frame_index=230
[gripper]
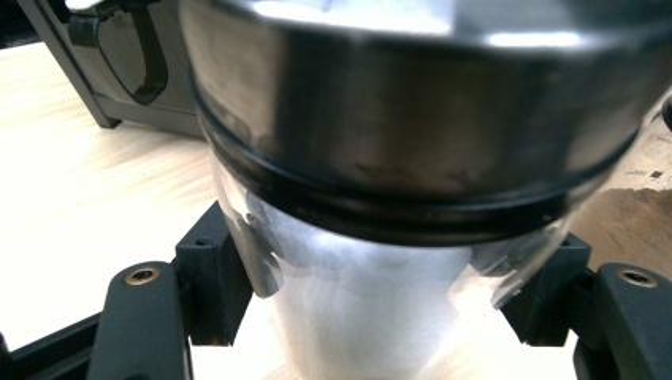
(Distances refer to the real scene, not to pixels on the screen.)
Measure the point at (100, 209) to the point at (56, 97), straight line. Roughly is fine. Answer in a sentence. The point at (56, 97) lies at a distance from the point at (100, 209) of about 0.16 meters.
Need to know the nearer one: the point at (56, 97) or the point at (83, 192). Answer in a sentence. Weighing the point at (56, 97) against the point at (83, 192) for camera distance, the nearer is the point at (83, 192).
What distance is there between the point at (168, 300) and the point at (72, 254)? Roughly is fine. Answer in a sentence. As the crow flies, the point at (168, 300) to the point at (72, 254) is 0.18 meters.
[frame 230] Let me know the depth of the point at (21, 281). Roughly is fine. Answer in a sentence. Along the camera's viewing axis, the point at (21, 281) is 0.18 meters out.
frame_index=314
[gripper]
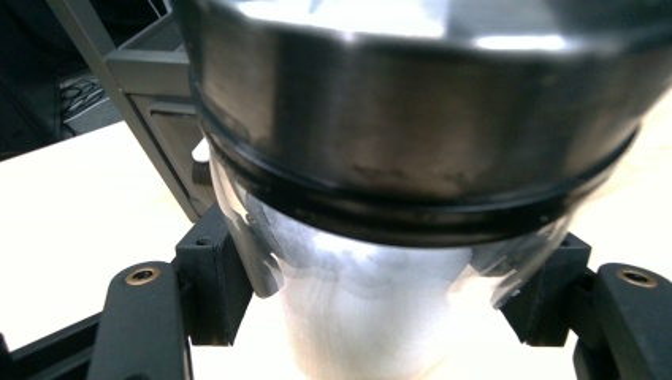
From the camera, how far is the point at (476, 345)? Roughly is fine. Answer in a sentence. The range from the camera to the point at (476, 345) is 0.21 meters.
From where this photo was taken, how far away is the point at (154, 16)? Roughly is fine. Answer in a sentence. The z-distance from the camera to the point at (154, 16) is 1.83 meters.
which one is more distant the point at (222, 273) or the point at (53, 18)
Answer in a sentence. Seen from the camera, of the point at (222, 273) and the point at (53, 18) the further one is the point at (53, 18).
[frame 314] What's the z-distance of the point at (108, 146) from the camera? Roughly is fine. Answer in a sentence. From the lens, the point at (108, 146) is about 0.36 meters away.
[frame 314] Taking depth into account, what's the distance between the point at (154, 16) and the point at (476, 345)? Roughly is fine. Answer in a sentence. distance from the point at (154, 16) to the point at (476, 345) is roughly 2.20 meters
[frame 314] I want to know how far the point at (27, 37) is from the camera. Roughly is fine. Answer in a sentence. The point at (27, 37) is at a depth of 1.67 meters.
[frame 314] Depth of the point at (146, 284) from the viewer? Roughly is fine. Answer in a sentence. The point at (146, 284) is at a depth of 0.06 meters.
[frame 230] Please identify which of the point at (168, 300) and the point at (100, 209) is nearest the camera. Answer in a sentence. Measured from the camera, the closer of the point at (168, 300) and the point at (100, 209) is the point at (168, 300).
